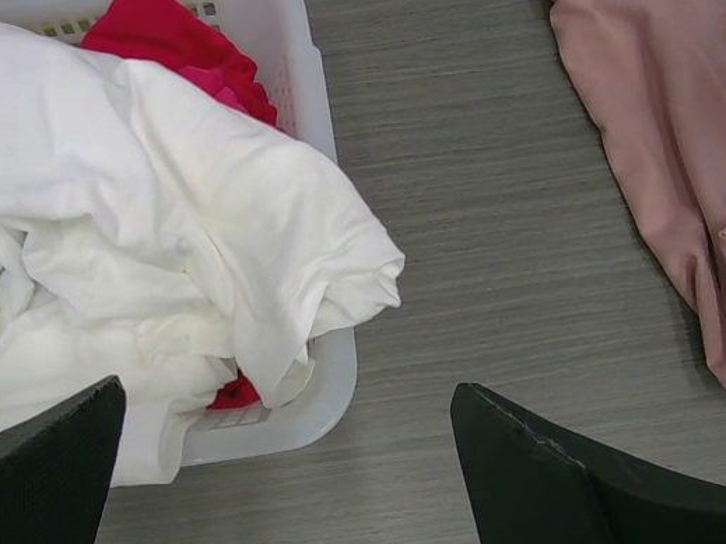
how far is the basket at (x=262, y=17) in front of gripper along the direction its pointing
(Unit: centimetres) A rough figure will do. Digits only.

25

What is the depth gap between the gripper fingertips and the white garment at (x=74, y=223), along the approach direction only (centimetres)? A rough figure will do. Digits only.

10

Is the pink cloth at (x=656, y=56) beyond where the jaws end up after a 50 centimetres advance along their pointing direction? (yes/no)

no

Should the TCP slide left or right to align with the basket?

left

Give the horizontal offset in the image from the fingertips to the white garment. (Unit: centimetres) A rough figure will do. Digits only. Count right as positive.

-9

